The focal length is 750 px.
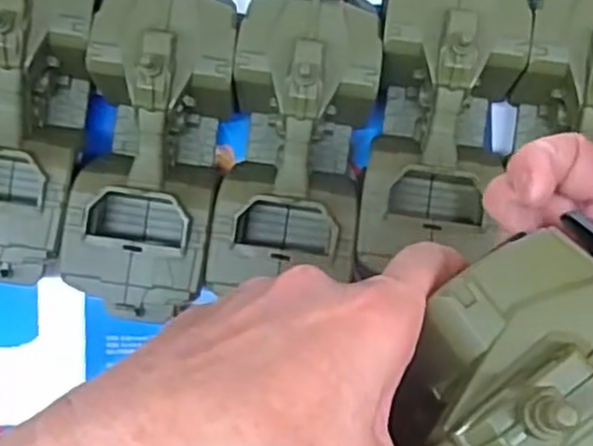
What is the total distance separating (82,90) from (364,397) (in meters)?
0.329

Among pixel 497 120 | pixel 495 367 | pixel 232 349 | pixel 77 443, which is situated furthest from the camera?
pixel 497 120

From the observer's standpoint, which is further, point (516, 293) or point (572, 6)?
point (572, 6)

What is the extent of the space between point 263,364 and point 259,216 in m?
0.263

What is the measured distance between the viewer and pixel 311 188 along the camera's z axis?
421 millimetres

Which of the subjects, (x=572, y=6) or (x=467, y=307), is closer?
(x=467, y=307)

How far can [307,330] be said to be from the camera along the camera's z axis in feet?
0.597

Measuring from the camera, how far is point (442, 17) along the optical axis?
15.63 inches

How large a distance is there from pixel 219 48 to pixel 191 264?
118 millimetres

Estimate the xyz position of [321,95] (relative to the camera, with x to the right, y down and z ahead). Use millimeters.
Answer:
(13, -68, 396)

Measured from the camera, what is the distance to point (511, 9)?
40.0 centimetres

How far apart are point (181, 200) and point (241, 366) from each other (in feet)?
0.811

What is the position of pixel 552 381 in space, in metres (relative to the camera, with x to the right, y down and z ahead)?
(0.065, 0.040, 0.190)

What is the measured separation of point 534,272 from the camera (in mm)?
209

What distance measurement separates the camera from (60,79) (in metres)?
0.443

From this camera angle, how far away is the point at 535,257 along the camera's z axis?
210 millimetres

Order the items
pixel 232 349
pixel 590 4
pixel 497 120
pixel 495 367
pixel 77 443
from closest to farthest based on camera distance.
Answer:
pixel 77 443 < pixel 232 349 < pixel 495 367 < pixel 590 4 < pixel 497 120

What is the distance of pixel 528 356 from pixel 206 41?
267 millimetres

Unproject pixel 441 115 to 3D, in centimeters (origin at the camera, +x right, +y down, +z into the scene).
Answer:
(7.9, -5.9, 40.4)

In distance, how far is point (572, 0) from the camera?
0.401 meters

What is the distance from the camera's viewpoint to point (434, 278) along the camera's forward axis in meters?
0.213

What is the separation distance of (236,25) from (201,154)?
0.265 ft

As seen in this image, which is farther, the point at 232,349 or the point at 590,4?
the point at 590,4
